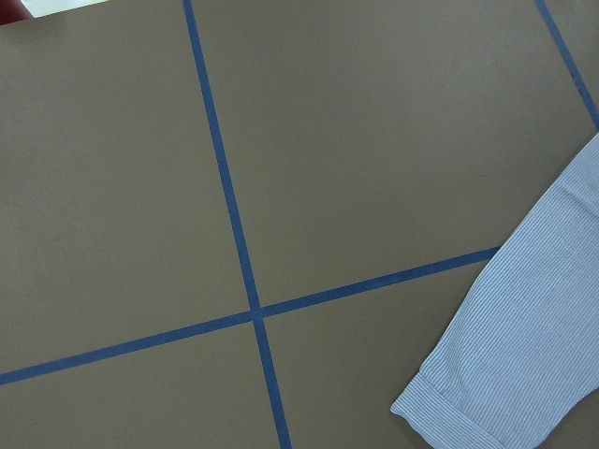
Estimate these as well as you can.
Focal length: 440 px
In terms of distance to the camera, which is greater: point (569, 247) or point (40, 33)? -> point (40, 33)
Measure the straight-line distance from point (175, 347) to point (573, 252). Report lengths in mm. -> 399
What's the camera depth reading for point (573, 252)? Report lengths in mm. -> 430
In this picture, how far from the camera is point (416, 253)? Report lengths in mm. -> 434
How far away from the viewer does point (175, 347) sit? Report lengths in mm. -> 414
